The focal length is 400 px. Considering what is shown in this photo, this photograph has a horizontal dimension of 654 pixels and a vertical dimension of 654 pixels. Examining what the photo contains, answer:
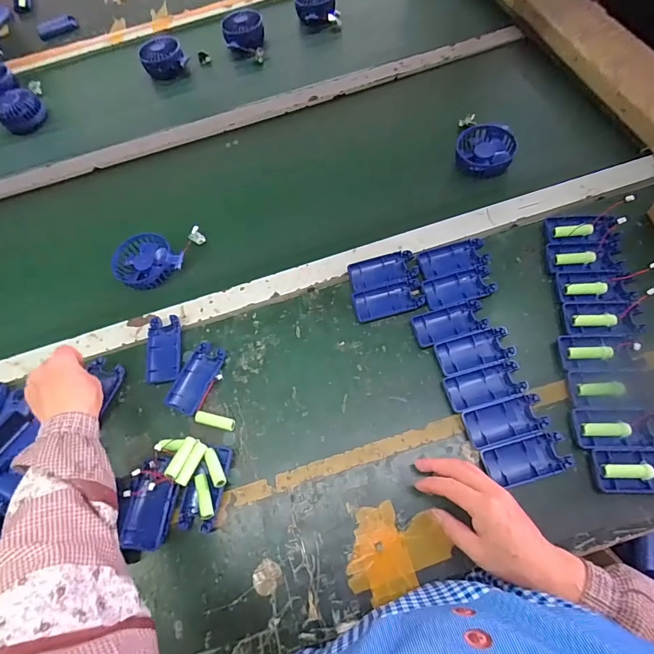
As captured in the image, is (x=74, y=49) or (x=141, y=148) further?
(x=74, y=49)

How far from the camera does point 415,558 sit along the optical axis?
1.425ft

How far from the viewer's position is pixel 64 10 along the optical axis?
1.01 metres

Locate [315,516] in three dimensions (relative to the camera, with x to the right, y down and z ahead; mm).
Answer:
(-13, 217, 461)

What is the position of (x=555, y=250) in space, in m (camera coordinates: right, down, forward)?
(0.311, -0.104, 0.545)

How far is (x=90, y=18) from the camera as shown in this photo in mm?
1004

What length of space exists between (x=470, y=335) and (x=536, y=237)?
18.7 cm

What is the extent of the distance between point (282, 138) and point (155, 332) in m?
0.46

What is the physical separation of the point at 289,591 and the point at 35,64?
1149 mm

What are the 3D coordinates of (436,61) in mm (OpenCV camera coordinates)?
(207, -499, 756)

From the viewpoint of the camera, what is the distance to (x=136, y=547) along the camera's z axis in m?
0.45

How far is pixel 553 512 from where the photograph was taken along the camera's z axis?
17.43 inches

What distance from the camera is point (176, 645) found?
42.6 cm

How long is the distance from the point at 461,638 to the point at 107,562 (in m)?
0.28

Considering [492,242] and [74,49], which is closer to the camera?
[492,242]

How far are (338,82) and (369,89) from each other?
0.225 feet

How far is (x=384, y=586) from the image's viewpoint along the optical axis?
42.8cm

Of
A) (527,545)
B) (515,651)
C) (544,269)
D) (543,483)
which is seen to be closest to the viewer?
(515,651)

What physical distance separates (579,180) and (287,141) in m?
0.51

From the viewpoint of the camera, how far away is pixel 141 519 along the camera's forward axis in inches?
18.01

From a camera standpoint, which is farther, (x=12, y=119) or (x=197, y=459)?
(x=12, y=119)

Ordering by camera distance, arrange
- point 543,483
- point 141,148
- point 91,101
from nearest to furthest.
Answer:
point 543,483 < point 141,148 < point 91,101

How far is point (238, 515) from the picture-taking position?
0.47 meters
